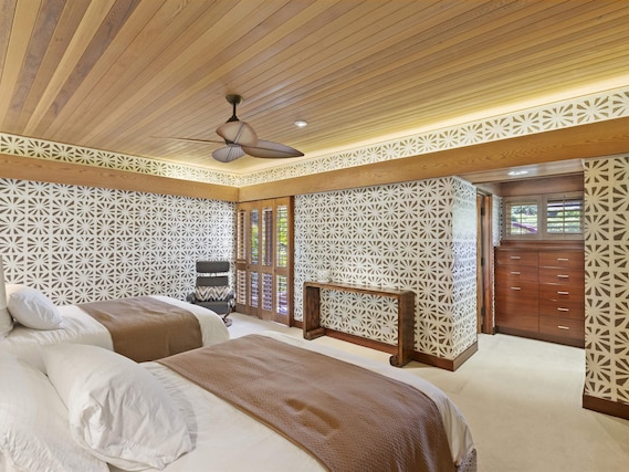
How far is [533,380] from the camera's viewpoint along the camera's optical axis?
10.3 feet

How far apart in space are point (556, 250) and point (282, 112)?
3.93 metres

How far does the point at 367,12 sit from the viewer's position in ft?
5.83

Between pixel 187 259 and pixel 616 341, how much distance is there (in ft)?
17.7

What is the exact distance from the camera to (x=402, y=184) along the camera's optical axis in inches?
152

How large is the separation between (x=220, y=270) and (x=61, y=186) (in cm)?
236

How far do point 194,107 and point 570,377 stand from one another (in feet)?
14.9

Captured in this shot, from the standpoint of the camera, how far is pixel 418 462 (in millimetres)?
1275

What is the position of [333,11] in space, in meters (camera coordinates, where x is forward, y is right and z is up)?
(1.77, 0.10, 1.23)

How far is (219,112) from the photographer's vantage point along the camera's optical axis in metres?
3.17

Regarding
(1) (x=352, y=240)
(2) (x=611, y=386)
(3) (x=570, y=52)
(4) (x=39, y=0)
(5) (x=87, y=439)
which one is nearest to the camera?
(5) (x=87, y=439)

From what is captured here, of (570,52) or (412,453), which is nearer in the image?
(412,453)

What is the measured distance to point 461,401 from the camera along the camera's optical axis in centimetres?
278

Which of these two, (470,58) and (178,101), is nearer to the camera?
(470,58)

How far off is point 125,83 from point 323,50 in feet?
5.33

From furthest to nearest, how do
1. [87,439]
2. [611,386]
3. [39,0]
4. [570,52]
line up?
[611,386] > [570,52] > [39,0] > [87,439]

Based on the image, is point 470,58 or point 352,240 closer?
point 470,58

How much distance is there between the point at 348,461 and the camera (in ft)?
3.61

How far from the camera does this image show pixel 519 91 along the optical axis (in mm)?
2747

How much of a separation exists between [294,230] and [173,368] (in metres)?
3.48

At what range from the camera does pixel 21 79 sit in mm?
2564

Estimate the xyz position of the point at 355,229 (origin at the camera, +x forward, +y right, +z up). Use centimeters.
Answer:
(437, 56, 9)

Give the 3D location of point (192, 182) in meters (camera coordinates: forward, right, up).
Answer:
(5.30, -1.97, 0.86)
